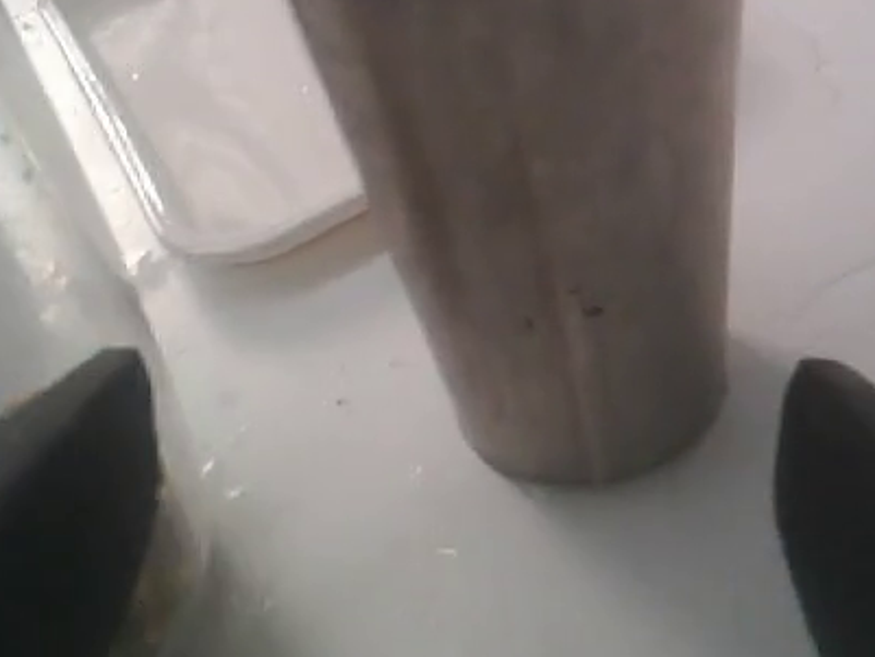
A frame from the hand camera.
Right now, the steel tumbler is 0.049 m from the gripper tips.
